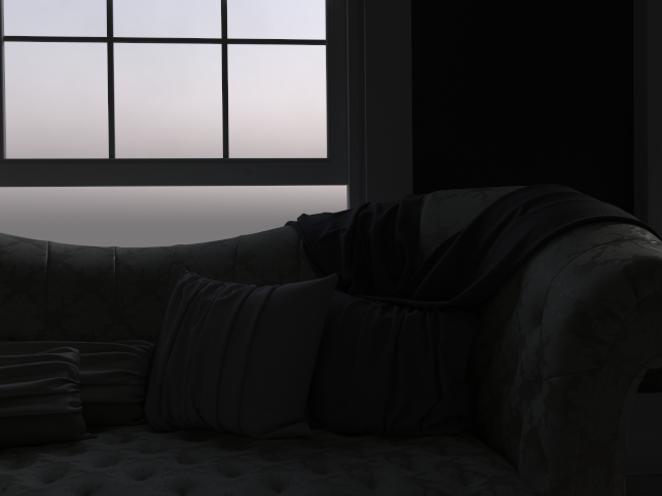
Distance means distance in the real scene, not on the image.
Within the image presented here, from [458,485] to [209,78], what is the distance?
2024mm

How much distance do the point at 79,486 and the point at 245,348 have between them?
23.6 inches

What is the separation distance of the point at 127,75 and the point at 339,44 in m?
0.81

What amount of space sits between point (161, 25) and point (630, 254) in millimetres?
2140

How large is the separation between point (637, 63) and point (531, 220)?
1522 mm

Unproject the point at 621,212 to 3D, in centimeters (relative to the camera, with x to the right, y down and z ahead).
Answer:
(76, -9, 237)

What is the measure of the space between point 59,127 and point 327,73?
3.40ft

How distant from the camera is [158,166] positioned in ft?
11.4

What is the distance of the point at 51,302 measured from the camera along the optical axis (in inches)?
111

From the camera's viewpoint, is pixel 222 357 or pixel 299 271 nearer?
pixel 222 357

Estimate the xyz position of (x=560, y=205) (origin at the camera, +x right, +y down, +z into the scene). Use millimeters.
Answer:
(616, -113, 2431)

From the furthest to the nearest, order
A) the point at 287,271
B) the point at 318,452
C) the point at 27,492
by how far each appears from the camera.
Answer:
the point at 287,271, the point at 318,452, the point at 27,492

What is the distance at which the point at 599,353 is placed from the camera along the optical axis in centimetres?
195

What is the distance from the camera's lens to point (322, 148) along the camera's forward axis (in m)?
3.54

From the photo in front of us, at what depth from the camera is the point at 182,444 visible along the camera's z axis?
2.38 meters

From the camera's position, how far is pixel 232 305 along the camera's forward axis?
2570 mm

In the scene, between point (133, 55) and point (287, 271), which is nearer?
point (287, 271)

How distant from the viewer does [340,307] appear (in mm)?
2627

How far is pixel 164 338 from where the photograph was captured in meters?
2.66

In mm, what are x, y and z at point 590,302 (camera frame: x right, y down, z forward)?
(564, 118, 1970)

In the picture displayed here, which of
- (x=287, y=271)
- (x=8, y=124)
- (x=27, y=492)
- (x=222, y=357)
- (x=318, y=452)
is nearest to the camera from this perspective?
(x=27, y=492)

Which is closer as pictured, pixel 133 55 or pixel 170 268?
pixel 170 268

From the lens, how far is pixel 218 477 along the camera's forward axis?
6.81ft
